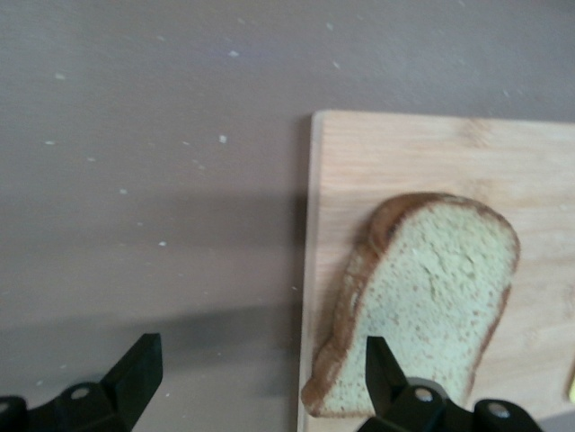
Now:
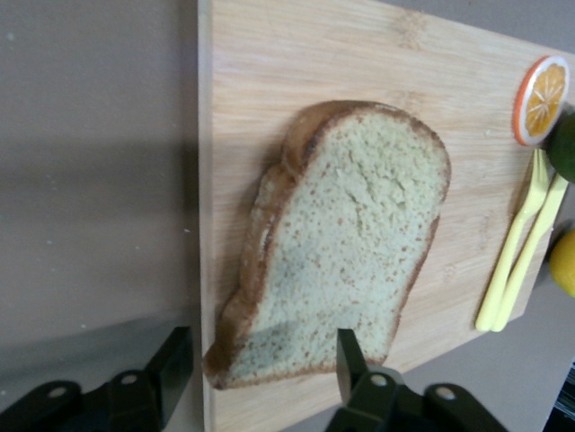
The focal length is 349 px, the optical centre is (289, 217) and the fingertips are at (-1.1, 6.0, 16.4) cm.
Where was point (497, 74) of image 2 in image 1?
[567, 157]
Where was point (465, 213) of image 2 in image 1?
[544, 281]
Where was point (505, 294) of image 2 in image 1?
out of view
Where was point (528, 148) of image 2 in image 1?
out of view
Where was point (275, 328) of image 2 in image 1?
[360, 372]
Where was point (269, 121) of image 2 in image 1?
[359, 210]
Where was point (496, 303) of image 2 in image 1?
out of view
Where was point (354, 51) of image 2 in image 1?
[427, 155]
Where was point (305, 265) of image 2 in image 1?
[386, 322]
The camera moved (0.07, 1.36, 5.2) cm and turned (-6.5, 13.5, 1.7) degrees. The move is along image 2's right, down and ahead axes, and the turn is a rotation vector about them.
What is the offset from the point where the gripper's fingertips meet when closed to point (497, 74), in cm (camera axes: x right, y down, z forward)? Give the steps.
Same point in image 1: (567, 157)
Lens distortion: small
Corrected for the turn = (567, 157) rotated by (6.5, -13.5, -1.7) degrees = (455, 120)
Shift in y = 120 - 74 = 46 px
Pixels from centre = 120 - 217 = -97 px
Depth = (focal length * move down - pixels from centre * move ahead) / shift = (349 * 1.36 - (-97) * 5.2) / 46 = (474.64 - (-504.4)) / 46 = 979.04 / 46 = 21.3 cm
Right of the camera ≈ 12.8 cm
Down from the camera ≈ -8.9 cm
From the fingertips = (right, down, depth) - fingertips = (12.8, -8.9, 21.3) - (-1.1, 6.0, 16.4) = (13.9, -14.9, 4.9) cm
If I closed now, would that point be between the fingertips? no
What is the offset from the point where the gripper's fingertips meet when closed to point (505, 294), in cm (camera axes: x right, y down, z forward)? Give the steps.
Same point in image 1: out of view, so can't triangulate
Estimated depth ≈ 30.2 cm
Right of the camera ≈ 18.9 cm
Down from the camera ≈ 6.8 cm
From the fingertips = (right, down, depth) - fingertips = (18.9, 6.8, 30.2) - (-1.1, 6.0, 16.4) = (20.0, 0.8, 13.8) cm
If I closed now, would that point be between the fingertips? no
